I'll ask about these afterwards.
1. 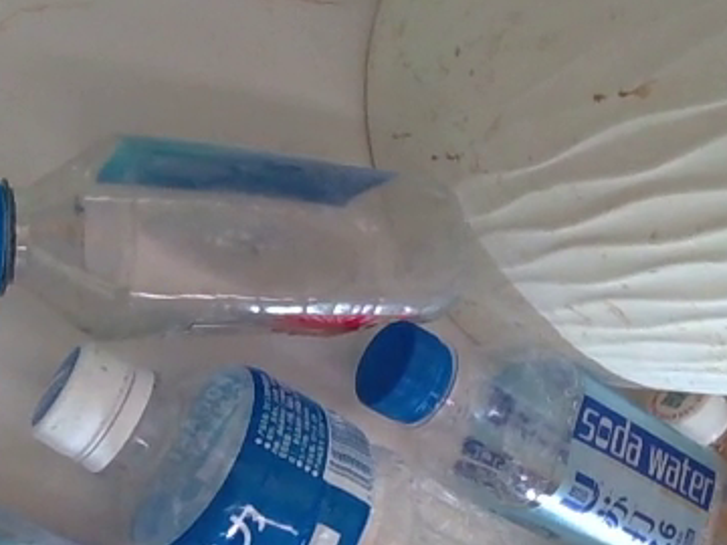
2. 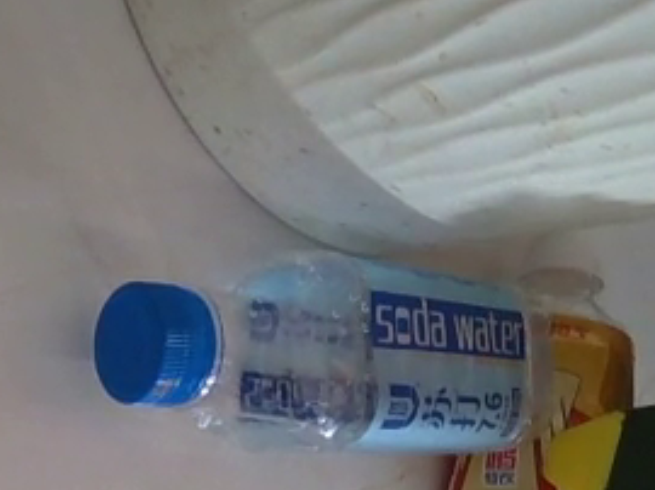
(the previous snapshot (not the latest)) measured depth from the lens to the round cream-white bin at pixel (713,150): 18.9 cm
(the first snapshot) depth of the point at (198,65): 27.5 cm
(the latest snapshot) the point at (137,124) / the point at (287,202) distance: 5.4 cm
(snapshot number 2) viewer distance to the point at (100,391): 25.9 cm
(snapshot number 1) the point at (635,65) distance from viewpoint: 20.0 cm
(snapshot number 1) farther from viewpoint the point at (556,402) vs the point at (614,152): the point at (556,402)
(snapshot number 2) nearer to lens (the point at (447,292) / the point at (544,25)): the point at (544,25)
